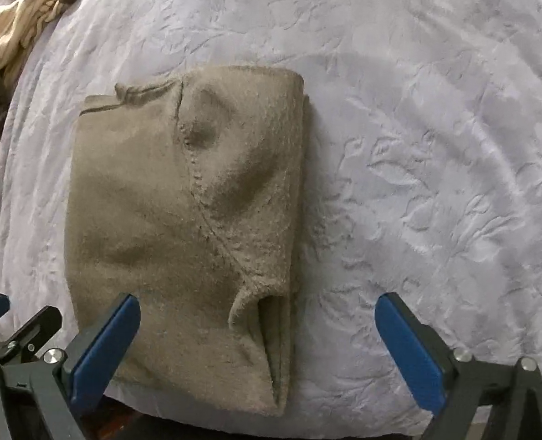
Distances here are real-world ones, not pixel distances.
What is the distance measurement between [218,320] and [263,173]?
10.6 cm

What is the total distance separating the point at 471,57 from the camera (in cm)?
17.3

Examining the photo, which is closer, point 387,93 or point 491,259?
point 491,259

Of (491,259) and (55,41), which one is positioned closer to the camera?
(491,259)

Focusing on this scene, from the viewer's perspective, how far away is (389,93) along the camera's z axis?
0.196 meters

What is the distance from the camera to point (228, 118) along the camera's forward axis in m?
0.186

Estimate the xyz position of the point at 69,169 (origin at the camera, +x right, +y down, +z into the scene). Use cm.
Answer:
(-25.3, -6.2, 28.2)

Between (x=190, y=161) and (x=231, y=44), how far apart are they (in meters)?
0.138

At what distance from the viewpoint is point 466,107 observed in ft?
0.576

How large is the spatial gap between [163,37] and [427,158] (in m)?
0.300

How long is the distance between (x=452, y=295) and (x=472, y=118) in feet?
0.460

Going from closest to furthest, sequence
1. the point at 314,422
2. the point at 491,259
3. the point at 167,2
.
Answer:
1. the point at 491,259
2. the point at 314,422
3. the point at 167,2

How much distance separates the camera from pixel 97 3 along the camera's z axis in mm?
306

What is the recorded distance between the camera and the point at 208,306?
187 mm

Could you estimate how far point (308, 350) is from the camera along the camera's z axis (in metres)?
0.193

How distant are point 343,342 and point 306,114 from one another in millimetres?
176

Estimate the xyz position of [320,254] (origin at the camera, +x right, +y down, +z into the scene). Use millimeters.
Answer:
(35, 25, 197)

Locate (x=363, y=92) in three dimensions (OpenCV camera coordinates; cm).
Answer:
(7.6, -10.2, 20.2)

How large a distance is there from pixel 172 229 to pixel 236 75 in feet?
0.407

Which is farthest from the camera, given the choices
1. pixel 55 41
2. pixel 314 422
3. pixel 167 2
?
pixel 55 41

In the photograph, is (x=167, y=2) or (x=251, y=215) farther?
(x=167, y=2)

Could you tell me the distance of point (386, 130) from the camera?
194 mm

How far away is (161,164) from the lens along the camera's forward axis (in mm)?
200
